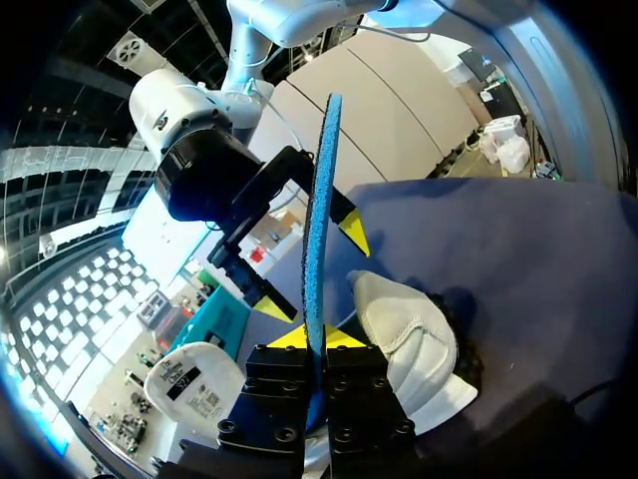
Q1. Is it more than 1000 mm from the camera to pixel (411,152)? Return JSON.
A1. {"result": true}

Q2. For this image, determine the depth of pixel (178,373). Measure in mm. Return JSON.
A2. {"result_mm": 109}

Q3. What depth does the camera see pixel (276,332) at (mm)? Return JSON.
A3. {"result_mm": 420}

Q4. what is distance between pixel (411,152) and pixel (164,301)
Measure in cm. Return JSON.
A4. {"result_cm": 388.8}

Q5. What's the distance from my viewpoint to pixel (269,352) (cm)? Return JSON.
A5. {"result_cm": 8.4}

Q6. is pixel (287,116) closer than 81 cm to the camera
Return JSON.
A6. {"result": false}

